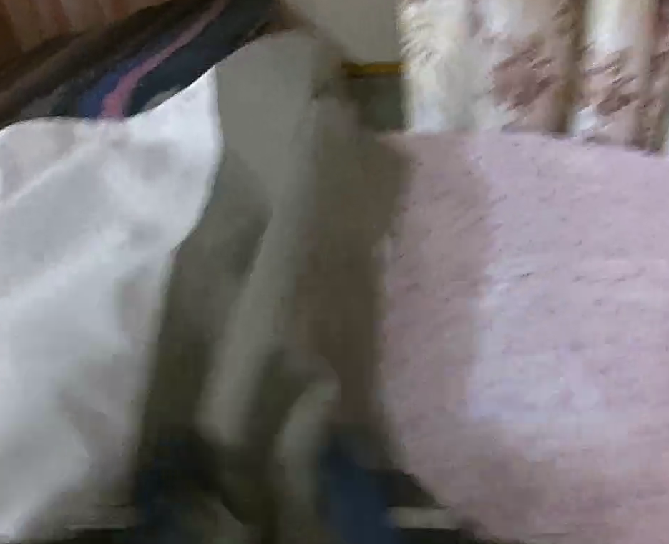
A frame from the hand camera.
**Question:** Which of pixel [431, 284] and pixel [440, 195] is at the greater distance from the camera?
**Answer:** Pixel [440, 195].

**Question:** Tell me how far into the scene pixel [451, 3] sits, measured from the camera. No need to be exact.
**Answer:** Approximately 0.30 metres.

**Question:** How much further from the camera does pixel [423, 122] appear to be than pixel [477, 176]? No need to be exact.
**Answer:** Approximately 0.14 metres.

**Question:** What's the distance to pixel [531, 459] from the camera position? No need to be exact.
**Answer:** Approximately 0.14 metres.

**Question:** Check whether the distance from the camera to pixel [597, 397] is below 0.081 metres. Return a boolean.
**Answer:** False

